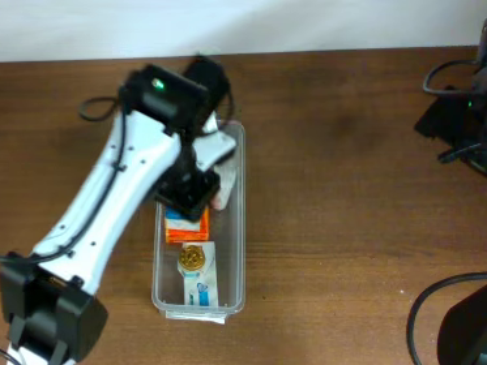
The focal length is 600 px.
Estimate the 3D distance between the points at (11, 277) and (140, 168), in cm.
15.7
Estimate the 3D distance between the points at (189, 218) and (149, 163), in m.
0.193
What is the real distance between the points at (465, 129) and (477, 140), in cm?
1.9
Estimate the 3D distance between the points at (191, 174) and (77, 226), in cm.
21.1
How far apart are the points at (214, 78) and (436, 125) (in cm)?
29.4
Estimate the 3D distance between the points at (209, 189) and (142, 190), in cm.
17.6
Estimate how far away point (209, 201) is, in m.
0.763
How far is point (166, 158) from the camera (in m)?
0.592
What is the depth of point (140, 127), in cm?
58.1
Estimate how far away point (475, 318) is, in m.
0.497
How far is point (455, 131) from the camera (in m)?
0.734
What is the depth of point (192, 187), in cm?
74.6
